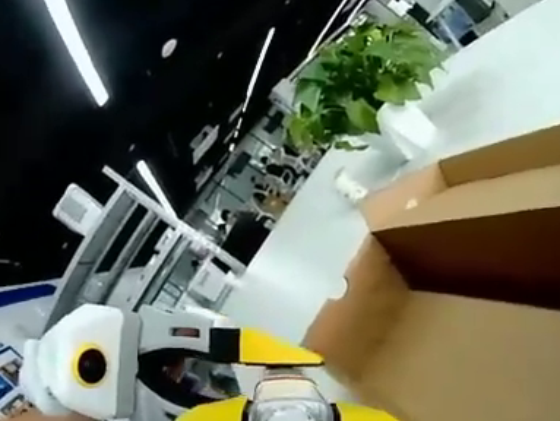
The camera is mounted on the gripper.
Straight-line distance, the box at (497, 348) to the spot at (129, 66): 3.353 meters.
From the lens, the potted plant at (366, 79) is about 0.543 meters away.
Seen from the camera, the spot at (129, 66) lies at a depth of 2.612 meters.
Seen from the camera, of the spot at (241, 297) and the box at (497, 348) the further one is the spot at (241, 297).
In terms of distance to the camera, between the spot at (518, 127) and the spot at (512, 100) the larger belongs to the spot at (512, 100).
